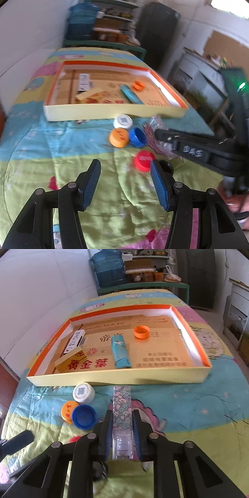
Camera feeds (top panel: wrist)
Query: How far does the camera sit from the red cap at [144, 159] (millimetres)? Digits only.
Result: 153
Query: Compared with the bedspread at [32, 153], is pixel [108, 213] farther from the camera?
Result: No.
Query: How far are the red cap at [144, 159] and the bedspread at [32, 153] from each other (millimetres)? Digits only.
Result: 156
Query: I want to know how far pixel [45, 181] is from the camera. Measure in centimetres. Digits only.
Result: 10.6
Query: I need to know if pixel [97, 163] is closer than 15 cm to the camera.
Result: Yes.
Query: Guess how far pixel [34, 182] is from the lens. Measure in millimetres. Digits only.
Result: 98
